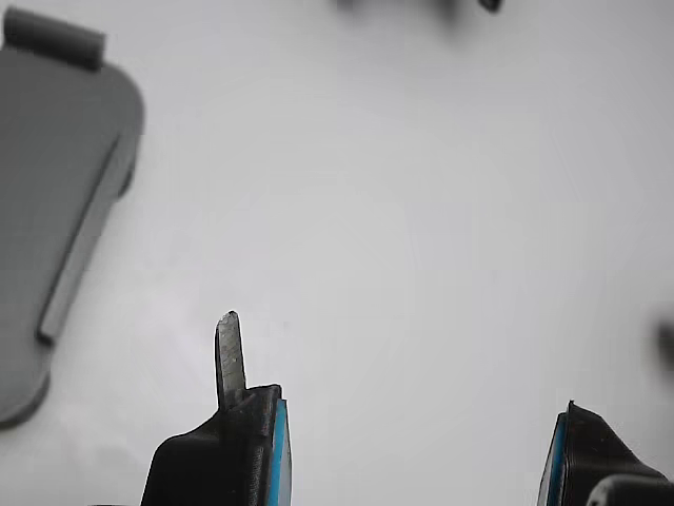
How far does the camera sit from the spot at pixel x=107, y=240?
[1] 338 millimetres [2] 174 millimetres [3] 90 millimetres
1
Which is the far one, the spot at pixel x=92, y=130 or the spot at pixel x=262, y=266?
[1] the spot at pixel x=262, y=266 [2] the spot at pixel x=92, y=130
1
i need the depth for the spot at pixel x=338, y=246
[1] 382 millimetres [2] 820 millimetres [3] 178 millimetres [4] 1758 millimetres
1
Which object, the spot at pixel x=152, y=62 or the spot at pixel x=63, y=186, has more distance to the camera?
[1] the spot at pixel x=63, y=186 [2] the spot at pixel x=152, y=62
2
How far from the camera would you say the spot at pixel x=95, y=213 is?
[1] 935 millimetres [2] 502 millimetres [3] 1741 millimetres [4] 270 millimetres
4
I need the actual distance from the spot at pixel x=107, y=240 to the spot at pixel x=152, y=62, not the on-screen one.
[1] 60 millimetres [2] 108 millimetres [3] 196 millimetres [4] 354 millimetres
2
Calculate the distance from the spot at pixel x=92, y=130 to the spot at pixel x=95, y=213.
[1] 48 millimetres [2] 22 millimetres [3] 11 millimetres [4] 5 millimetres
1
